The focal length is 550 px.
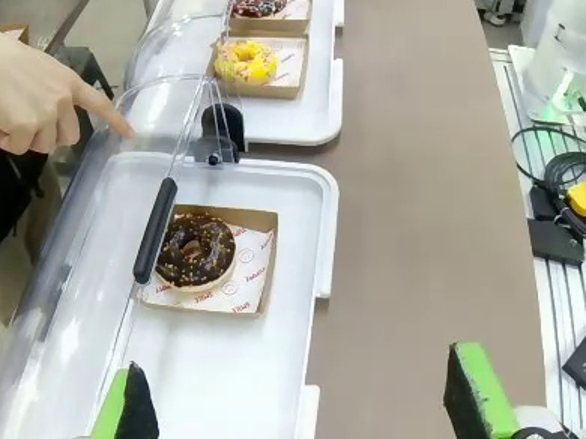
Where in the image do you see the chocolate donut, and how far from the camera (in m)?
(197, 247), 0.595 m

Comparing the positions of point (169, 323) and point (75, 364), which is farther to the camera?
point (169, 323)

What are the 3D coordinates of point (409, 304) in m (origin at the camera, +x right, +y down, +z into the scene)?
(0.130, 0.094, 0.590)

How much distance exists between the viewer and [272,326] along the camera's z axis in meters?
0.56

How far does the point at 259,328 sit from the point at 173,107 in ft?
0.79

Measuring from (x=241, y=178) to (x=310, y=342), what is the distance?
0.23m

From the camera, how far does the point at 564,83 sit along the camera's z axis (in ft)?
3.06

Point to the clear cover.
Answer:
(72, 280)

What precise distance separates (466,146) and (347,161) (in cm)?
17.4

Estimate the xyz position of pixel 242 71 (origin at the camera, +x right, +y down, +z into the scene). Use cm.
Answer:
(-7.1, -21.4, 76.7)

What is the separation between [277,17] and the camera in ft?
2.88

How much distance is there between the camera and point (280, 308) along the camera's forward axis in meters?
0.57

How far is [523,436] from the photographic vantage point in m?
0.10

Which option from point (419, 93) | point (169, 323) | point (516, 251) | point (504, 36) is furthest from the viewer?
point (504, 36)

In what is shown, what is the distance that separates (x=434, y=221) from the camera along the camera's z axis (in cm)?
65.6

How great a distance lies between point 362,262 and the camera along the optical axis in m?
0.62

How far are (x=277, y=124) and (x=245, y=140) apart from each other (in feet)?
0.20

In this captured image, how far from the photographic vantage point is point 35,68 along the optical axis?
14.69 inches

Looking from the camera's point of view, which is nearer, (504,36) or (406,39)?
(406,39)
